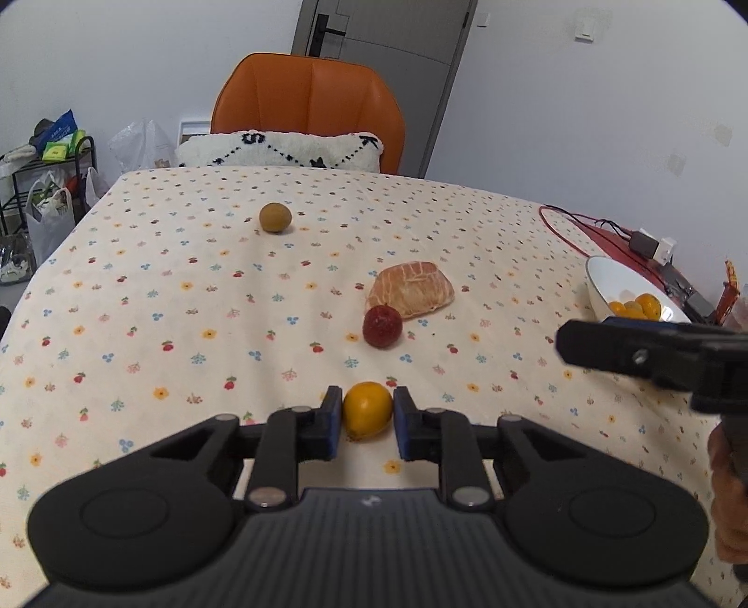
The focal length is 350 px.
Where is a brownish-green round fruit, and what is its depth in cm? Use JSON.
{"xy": [276, 216], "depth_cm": 27.5}
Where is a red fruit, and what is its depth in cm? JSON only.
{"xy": [382, 325], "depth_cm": 20.3}
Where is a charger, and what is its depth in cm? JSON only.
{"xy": [647, 243], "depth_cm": 55.0}
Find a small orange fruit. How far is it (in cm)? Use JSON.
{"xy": [367, 409], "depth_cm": 14.1}
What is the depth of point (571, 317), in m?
0.293
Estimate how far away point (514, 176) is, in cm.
129.4
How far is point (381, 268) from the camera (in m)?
0.277
